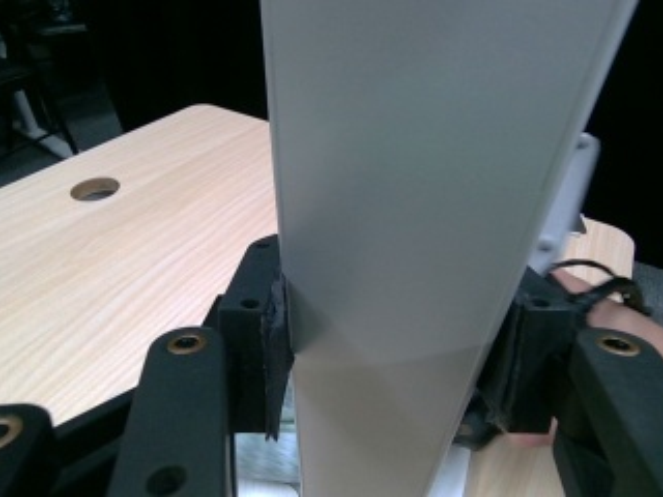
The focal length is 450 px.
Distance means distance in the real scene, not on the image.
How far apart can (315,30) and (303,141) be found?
1.6 centimetres

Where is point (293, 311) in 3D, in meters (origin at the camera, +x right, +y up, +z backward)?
(-0.008, -0.013, -0.092)

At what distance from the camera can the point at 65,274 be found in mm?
382

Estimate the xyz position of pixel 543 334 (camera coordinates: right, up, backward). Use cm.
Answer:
(3.7, -1.5, -7.7)

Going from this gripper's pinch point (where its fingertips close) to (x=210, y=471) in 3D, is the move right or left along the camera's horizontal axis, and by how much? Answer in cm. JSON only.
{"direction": "left", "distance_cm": 2.4}

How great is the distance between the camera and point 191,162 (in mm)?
540

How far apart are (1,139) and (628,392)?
2.228m

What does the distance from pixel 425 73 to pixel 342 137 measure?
0.049 feet

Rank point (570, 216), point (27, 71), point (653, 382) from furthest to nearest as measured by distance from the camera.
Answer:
point (27, 71) > point (570, 216) > point (653, 382)

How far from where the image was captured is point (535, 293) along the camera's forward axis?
8.2cm

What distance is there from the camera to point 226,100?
1551mm

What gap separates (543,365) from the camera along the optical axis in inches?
3.10

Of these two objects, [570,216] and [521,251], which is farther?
[570,216]

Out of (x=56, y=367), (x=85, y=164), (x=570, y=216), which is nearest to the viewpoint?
(x=570, y=216)

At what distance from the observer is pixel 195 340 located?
0.073m

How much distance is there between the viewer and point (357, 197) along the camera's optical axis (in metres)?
0.072

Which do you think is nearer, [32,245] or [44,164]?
[32,245]

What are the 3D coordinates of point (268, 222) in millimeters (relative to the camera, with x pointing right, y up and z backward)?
(-63, 26, -450)

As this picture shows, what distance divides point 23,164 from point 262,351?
6.500 ft

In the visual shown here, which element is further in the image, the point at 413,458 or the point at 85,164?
the point at 85,164

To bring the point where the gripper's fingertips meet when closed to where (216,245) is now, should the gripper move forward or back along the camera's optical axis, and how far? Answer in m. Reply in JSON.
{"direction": "forward", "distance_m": 0.307}

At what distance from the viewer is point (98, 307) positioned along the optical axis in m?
0.354

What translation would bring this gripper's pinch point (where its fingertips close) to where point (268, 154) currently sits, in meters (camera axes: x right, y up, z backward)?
(-0.090, 0.126, -0.452)

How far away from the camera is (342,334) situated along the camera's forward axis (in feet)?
0.299

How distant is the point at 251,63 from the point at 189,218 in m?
1.132

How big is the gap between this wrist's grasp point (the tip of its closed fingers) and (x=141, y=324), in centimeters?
28.2

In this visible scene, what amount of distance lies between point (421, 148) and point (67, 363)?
1.085 feet
